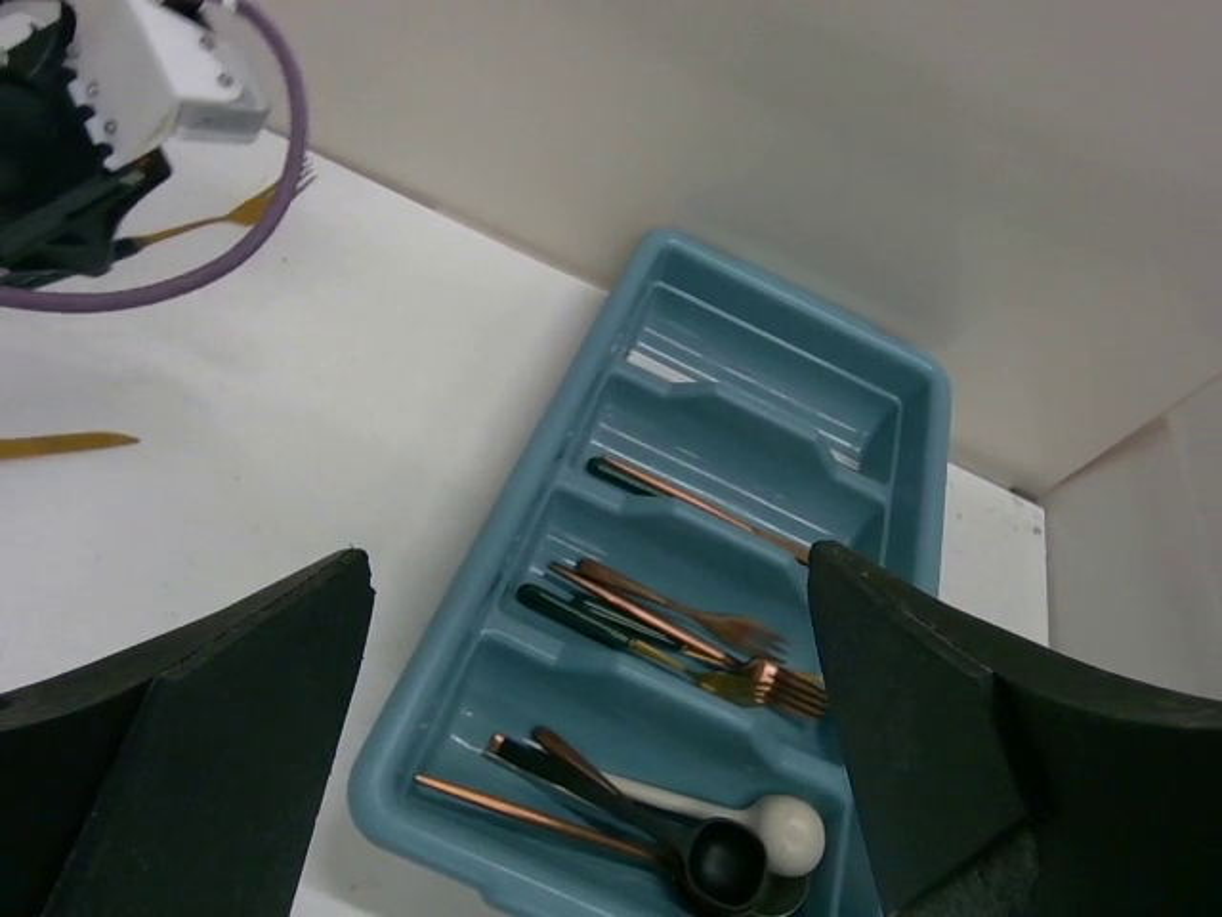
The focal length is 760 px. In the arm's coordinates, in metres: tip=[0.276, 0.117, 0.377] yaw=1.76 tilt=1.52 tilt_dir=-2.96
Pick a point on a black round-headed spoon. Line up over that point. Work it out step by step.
Black round-headed spoon: at (718, 858)
Going straight down, the gripper lands at: (445, 834)
Error right in the picture ≈ 0.159 m
Error up in the picture ≈ 0.004 m
Picture right, in the arm's axes = (cos(yaw), sin(yaw)) = (cos(1.76), sin(1.76)) = (-0.188, 0.982)
Picture up, in the arm's axes = (-sin(yaw), cos(yaw)) = (-0.982, -0.188)
Move = error right × picture right + error up × picture up = 0.159 × (-0.188, 0.982) + 0.004 × (-0.982, -0.188) = (-0.034, 0.155) m
Goal = tip + move = (0.276, 0.117) + (-0.034, 0.155) = (0.242, 0.272) m
Distance to move = √((-0.034)² + 0.155²) = 0.159 m
Lined up before moving (within 0.02 m)? 0.159 ≥ 0.02, so no
